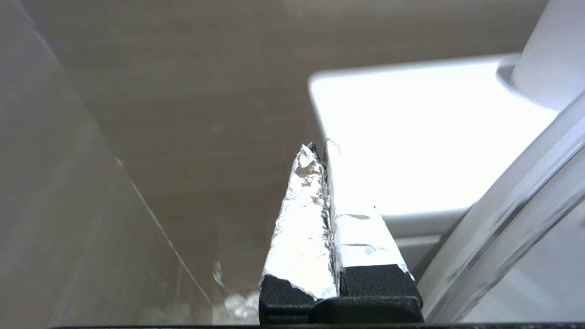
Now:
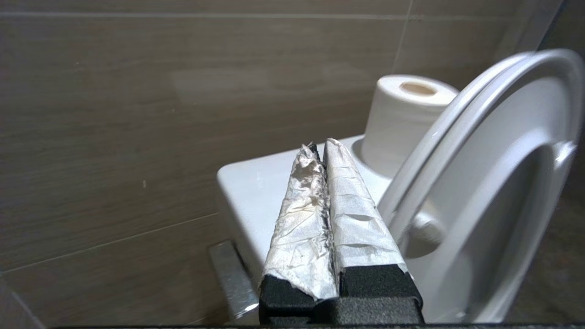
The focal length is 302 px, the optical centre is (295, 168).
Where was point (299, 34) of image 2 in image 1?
out of view
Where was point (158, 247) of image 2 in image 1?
[245, 170]
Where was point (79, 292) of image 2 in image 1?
[177, 197]
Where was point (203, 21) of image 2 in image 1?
out of view
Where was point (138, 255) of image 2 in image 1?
[226, 174]
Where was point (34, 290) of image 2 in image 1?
[143, 186]
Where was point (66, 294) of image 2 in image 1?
[167, 196]
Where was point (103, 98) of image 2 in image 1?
out of view
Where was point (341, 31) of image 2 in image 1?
out of view
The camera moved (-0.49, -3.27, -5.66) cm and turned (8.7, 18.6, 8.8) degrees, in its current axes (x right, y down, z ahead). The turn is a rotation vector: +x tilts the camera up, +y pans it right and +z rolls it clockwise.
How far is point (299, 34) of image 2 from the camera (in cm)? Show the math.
Match in image 1: out of view, so can't triangulate
Depth by eye ≈ 43.0 cm
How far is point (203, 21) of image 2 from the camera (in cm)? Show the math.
Match in image 1: out of view, so can't triangulate
Depth by eye ≈ 36.3 cm
